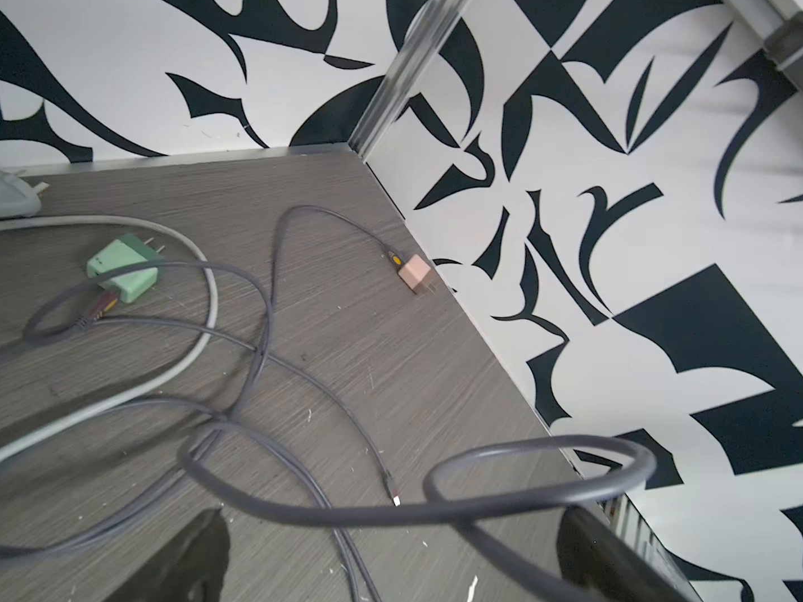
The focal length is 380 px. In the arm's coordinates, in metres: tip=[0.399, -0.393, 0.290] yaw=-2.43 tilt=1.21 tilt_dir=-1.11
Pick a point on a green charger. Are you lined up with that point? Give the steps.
Green charger: pixel (138, 287)
Where the gripper would land if it went straight down: (184, 600)
Error right in the image ≈ -0.108 m
Error up in the image ≈ 0.210 m
Image right, in the arm's axes = (cos(yaw), sin(yaw)) = (cos(-2.43), sin(-2.43)) = (-0.757, -0.653)
Image up, in the arm's axes = (-sin(yaw), cos(yaw)) = (0.653, -0.757)
Move = error right × image right + error up × image up = -0.108 × (-0.757, -0.653) + 0.210 × (0.653, -0.757) = (0.219, -0.088) m
Goal = tip + move = (0.399, -0.393) + (0.219, -0.088) = (0.618, -0.481) m
Length of the move = √(0.219² + (-0.088)²) = 0.236 m
Lined up (within 0.02 m)? 0.236 ≥ 0.02, so no
